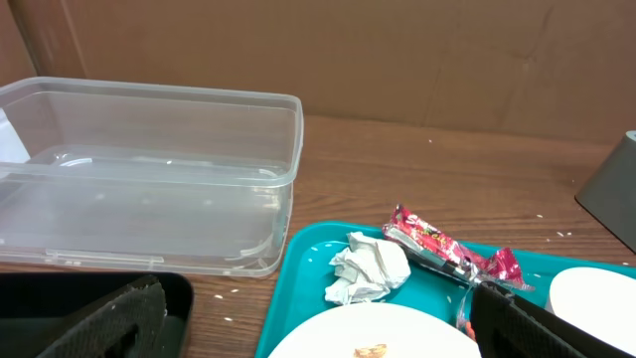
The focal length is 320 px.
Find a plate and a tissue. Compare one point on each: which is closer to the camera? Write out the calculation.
Plate: at (368, 333), depth ≈ 24.4 cm
Tissue: at (368, 268), depth ≈ 27.2 cm
Comparison: 24.4 < 27.2
Answer: plate
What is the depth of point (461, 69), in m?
0.56
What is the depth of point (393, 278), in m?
0.27
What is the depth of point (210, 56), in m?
0.57
